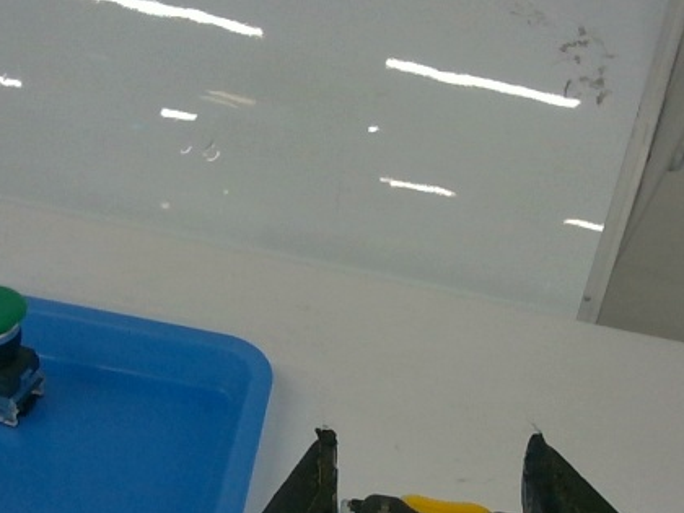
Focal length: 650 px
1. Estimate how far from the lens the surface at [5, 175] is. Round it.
About 23 inches.
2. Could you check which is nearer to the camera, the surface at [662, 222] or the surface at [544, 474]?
The surface at [544, 474].
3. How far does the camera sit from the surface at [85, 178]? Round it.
About 23 inches.
